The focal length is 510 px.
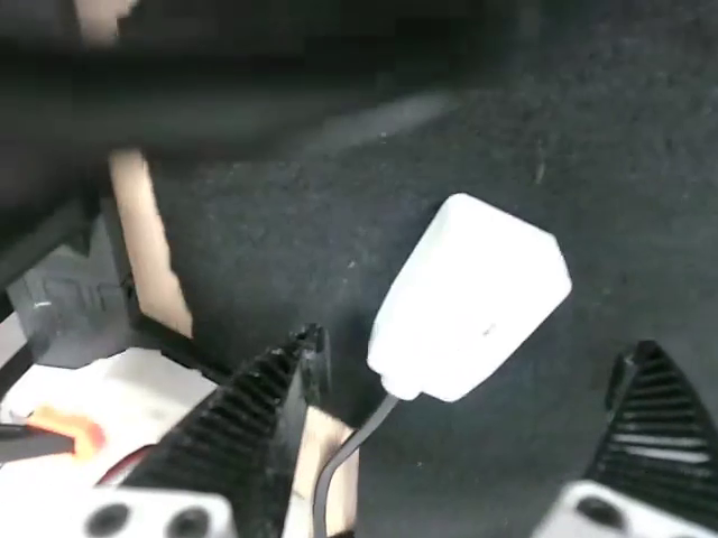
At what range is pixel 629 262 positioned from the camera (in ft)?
0.429

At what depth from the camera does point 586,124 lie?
0.113 metres

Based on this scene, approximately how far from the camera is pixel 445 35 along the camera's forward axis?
0.105 meters

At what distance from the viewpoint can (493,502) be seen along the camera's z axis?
0.183 meters

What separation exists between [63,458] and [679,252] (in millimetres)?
175

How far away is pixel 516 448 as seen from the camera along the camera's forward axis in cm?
16.8

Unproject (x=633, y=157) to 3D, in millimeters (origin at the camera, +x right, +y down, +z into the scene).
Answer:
(64, -24, 116)

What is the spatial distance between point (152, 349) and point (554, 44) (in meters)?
0.132

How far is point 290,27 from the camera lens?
10.6 centimetres

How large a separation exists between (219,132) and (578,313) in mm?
105

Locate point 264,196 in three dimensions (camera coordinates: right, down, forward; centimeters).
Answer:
(-2.2, -1.6, 12.7)

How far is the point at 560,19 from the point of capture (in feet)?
0.337

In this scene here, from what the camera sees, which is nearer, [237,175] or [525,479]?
[237,175]

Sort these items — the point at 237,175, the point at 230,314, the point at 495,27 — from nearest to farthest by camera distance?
the point at 495,27, the point at 237,175, the point at 230,314

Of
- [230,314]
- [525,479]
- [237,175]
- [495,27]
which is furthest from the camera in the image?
[525,479]

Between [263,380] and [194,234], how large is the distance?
47mm

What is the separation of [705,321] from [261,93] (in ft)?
0.426

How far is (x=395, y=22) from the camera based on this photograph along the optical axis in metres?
0.104

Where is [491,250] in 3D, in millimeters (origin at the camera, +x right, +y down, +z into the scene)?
(30, -2, 109)

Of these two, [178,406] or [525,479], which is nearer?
[178,406]

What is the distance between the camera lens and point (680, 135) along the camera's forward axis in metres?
0.113

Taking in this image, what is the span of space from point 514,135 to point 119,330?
11.9 centimetres

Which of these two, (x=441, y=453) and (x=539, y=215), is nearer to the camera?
(x=539, y=215)
